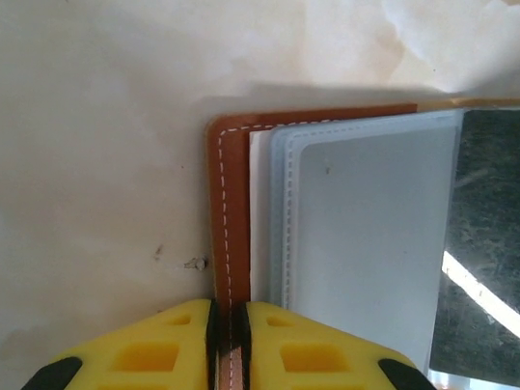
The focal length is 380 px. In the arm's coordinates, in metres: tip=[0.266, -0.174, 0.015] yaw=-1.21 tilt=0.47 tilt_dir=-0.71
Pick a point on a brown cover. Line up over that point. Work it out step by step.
Brown cover: pixel (228, 131)
Where the gripper would land: (230, 319)
Offset right in the picture ≈ -0.001 m
Offset up in the picture ≈ 0.046 m
Picture right, in the arm's axes = (cos(yaw), sin(yaw)) = (cos(-1.21), sin(-1.21)) = (0.353, -0.936)
Picture up, in the arm's axes = (-sin(yaw), cos(yaw)) = (0.936, 0.353)
Move = offset right × picture right + offset up × picture up = -0.001 × (0.353, -0.936) + 0.046 × (0.936, 0.353) = (0.043, 0.017) m
New position = tip + move = (0.266, -0.174) + (0.043, 0.017) = (0.309, -0.157) m
Distance to move = √(0.043² + 0.017²) = 0.046 m
Lined up already (within 0.02 m)? 0.046 ≥ 0.02, so no
